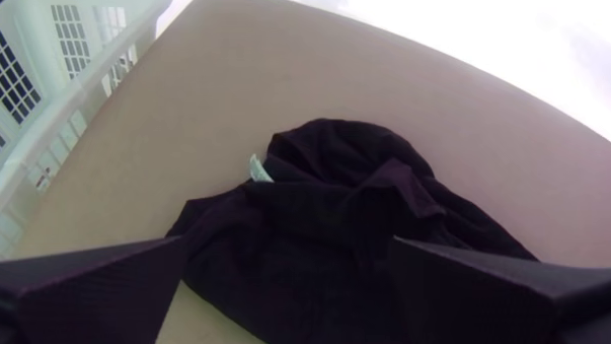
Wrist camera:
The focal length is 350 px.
Measured from the camera, the farther of the point at [260, 106] and the point at [122, 286] is the point at [260, 106].
From the viewpoint of this photo, the point at [151, 249] is 3.2 in away.
The z-distance from the camera to the point at [277, 182] is 11.6 in.
Between the point at [186, 102] and the point at [75, 218], the greater distance from the camera belongs to the point at [186, 102].
Along the camera's viewing axis, the point at [247, 227] is 10.7 in out.
The segment joining the point at [75, 218] and the point at [151, 249] has a length of 9.8 in.
